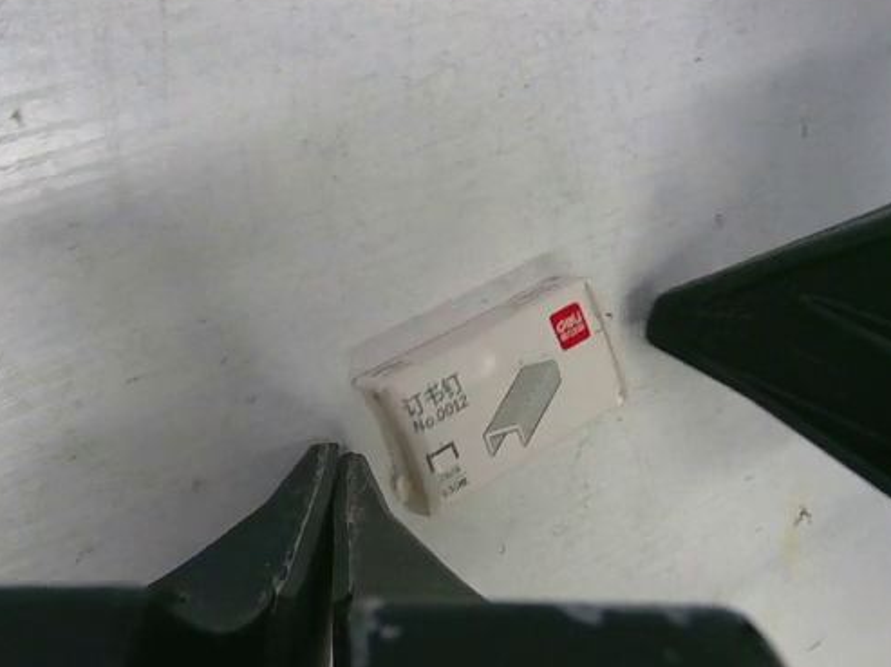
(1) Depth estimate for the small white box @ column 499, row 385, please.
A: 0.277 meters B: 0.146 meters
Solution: B
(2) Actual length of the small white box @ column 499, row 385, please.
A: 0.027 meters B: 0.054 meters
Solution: B
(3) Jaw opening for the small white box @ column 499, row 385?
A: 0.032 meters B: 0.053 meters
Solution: A
